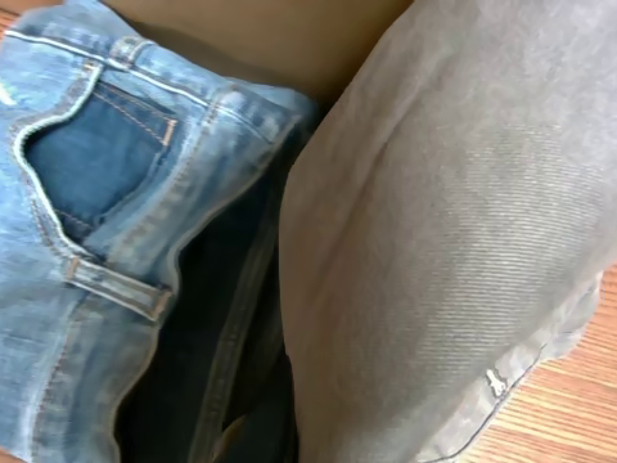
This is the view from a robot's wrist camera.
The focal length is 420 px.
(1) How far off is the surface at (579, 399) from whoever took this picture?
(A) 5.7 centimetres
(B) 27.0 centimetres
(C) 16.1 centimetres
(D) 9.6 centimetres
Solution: B
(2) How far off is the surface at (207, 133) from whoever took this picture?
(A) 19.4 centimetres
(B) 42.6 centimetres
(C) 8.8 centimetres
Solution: A
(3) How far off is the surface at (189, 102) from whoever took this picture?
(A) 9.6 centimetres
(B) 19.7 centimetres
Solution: B
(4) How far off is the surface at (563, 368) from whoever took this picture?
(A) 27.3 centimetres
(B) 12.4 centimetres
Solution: A
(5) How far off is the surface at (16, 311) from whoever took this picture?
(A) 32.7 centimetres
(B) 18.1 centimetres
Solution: B
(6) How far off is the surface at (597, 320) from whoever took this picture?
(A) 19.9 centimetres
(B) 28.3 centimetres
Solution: B
